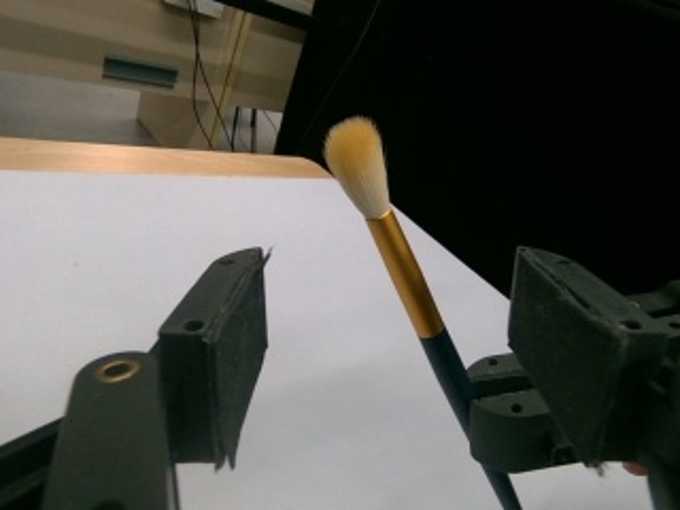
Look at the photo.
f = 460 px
- line length the point at (453,387) to the point at (94,230) (cm): 28.1
- deeper of the point at (453,387) and the point at (219,268): point at (453,387)
- the point at (94,230)-the point at (515,392) closer to camera: point at (515,392)
- the point at (113,315) depth (cm): 26.0
- distance from camera to the point at (457,324) (cm): 39.1
